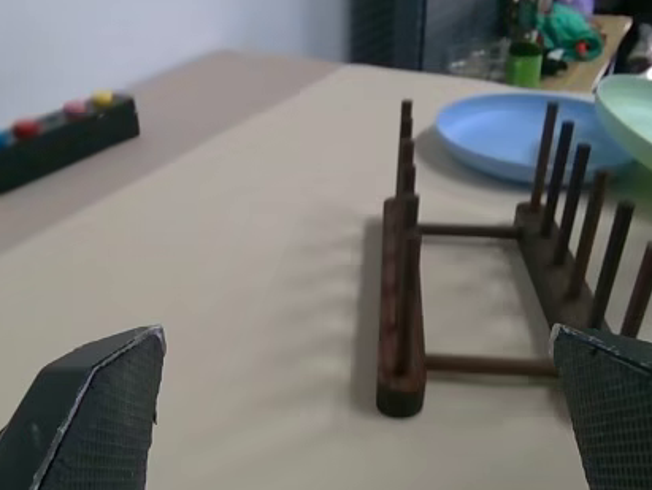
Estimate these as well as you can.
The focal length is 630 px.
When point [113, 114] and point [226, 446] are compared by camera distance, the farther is point [113, 114].
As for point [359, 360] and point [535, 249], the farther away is point [535, 249].
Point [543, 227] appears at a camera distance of 43 cm.
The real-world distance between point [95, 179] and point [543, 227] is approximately 38 cm.
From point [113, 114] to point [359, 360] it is 42 cm.
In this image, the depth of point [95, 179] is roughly 57 cm.
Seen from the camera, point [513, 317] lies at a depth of 38 cm.
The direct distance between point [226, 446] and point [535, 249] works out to 24 cm.
